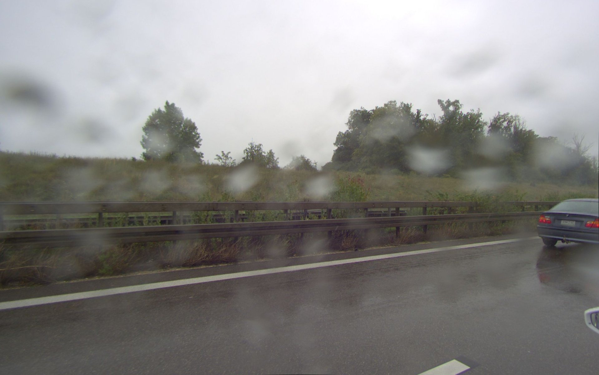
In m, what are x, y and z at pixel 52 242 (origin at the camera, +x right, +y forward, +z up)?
(-4.16, 5.13, -0.84)

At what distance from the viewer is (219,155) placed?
1537 inches

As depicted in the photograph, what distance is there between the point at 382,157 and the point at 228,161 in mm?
45167

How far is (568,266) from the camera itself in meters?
7.88

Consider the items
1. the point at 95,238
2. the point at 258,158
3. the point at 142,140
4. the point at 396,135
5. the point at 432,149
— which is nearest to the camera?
the point at 95,238

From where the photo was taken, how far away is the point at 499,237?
1020 centimetres

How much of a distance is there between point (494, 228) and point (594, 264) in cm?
404

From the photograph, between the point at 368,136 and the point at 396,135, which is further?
the point at 368,136

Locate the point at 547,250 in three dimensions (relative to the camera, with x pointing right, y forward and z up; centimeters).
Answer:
(662, 829, -158)

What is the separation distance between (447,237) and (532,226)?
2.27 m

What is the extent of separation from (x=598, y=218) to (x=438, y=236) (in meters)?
3.80

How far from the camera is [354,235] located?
9.13 m

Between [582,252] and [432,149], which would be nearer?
[582,252]

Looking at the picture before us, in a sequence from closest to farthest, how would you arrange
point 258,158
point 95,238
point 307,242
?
1. point 95,238
2. point 307,242
3. point 258,158

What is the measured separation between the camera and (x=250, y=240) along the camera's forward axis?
8.30 m

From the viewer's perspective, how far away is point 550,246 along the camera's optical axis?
8.33 meters

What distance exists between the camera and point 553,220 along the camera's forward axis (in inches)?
317

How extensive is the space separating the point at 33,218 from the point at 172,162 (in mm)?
29902

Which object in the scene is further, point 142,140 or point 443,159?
point 443,159

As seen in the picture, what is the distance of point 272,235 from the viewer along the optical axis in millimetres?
7317

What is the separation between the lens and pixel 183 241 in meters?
6.78

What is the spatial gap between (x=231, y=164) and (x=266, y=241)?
111ft

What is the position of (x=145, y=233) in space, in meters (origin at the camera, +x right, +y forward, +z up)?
(-2.99, 5.87, -0.80)
